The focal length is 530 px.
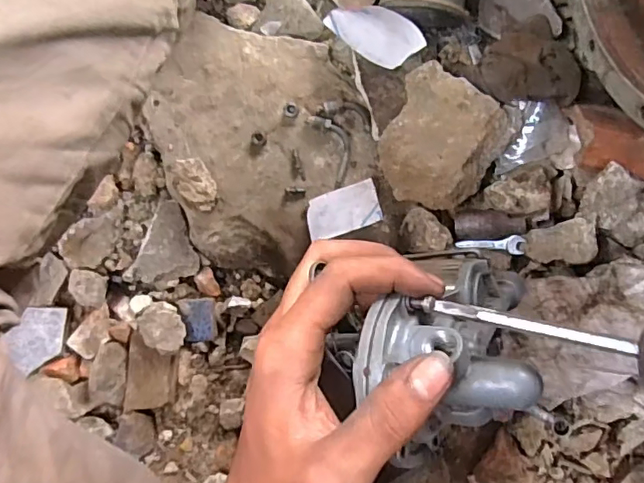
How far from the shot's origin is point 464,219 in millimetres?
481

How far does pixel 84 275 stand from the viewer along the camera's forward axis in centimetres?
51.0

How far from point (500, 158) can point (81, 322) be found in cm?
42.4

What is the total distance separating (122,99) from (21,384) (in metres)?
0.158

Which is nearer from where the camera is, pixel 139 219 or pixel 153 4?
pixel 153 4

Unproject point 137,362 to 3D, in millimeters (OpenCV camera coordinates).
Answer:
(-170, 111, 526)

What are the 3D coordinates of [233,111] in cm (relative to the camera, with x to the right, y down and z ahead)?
(-8.0, -12.0, 48.9)

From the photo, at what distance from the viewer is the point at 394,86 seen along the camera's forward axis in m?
0.486

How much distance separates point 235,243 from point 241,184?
0.057m

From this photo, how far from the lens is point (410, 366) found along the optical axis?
204mm

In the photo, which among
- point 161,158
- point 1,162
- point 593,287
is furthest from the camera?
point 161,158

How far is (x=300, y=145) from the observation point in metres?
0.488

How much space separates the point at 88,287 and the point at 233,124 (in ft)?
0.645

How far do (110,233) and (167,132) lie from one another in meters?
0.107

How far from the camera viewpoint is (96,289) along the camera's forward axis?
50.9 centimetres

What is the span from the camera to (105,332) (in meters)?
0.525

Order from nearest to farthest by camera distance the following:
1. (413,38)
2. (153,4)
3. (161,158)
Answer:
(153,4), (413,38), (161,158)

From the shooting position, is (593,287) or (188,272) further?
(188,272)

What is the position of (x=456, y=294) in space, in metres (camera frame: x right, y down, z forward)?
(0.069, 0.027, 0.269)

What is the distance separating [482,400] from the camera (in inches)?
8.49

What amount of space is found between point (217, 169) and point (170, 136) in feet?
0.178

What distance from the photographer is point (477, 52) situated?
483mm

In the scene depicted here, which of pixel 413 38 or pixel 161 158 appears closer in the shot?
pixel 413 38
